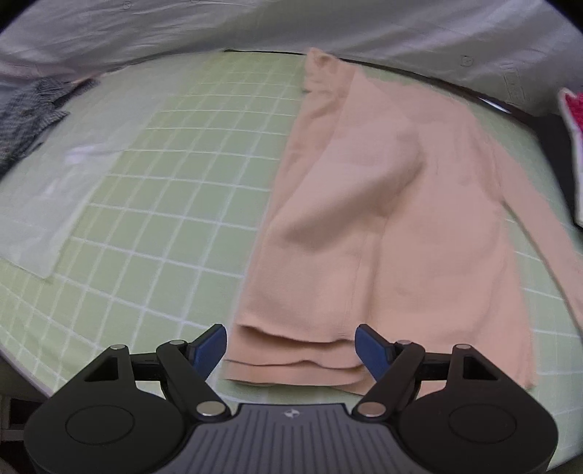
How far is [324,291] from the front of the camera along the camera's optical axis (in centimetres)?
20.5

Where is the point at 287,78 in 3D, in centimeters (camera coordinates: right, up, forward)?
(-0.6, 31.0, 37.5)

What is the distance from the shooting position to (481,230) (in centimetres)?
24.7

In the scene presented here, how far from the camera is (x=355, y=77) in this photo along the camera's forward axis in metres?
0.311

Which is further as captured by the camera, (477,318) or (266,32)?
(266,32)

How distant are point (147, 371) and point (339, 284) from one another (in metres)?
0.157

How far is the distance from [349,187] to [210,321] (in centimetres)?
16.1

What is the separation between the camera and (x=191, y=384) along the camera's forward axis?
0.230ft

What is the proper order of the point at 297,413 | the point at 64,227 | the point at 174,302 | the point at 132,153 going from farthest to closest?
the point at 132,153 > the point at 64,227 > the point at 174,302 > the point at 297,413

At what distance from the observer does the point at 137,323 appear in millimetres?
197

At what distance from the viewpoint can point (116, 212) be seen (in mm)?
247

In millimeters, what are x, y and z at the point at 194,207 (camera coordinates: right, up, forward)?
(-94, 57, 249)

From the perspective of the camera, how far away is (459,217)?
25.2 cm

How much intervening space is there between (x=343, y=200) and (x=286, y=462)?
0.208 m

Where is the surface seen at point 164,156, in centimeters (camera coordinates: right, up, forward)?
(-15.2, 13.1, 28.4)

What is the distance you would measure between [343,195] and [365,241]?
4.4cm

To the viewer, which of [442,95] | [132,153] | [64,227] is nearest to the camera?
[64,227]

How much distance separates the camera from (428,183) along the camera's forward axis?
270 millimetres

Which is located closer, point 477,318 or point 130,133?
point 477,318

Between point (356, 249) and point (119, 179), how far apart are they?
28.0 centimetres

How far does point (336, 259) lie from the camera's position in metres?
0.222

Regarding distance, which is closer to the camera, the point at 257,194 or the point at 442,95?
the point at 257,194

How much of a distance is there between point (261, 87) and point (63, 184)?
33.3cm
